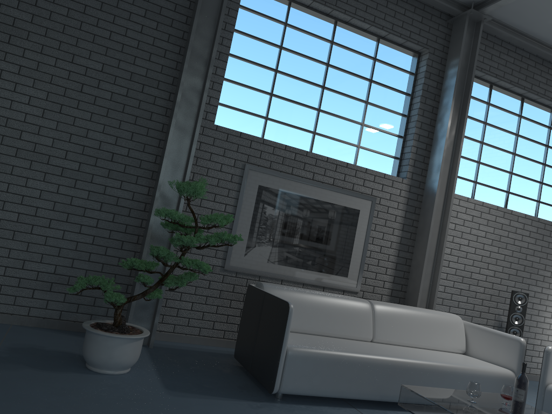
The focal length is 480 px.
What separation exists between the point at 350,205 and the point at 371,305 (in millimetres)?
1137

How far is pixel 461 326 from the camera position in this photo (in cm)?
454

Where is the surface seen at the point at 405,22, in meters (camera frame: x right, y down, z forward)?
(1.41, -2.01, 5.21)

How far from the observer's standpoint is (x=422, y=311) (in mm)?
4425

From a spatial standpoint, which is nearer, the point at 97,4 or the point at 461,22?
the point at 97,4

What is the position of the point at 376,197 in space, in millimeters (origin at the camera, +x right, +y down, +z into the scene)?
(1067, -106, 5072)

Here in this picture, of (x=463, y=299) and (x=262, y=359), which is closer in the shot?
(x=262, y=359)

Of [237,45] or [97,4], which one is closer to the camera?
[97,4]

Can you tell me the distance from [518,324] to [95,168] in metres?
4.61

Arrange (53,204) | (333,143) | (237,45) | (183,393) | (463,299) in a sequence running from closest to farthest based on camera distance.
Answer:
1. (183,393)
2. (53,204)
3. (237,45)
4. (333,143)
5. (463,299)

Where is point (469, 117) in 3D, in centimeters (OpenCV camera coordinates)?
(234, -108, 580)

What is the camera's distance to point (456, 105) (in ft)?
17.1

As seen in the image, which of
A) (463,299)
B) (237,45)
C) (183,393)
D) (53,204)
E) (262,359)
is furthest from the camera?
(463,299)

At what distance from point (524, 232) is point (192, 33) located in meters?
4.57

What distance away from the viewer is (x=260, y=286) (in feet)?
12.7

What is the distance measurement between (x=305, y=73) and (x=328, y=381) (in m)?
3.09

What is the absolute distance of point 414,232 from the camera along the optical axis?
17.3ft

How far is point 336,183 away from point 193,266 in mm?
2203

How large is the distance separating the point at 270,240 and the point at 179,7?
2281mm

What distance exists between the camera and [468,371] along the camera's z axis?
376 cm

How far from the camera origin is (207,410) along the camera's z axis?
2.78 metres

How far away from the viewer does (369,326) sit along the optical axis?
409 cm

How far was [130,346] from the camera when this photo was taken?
308cm
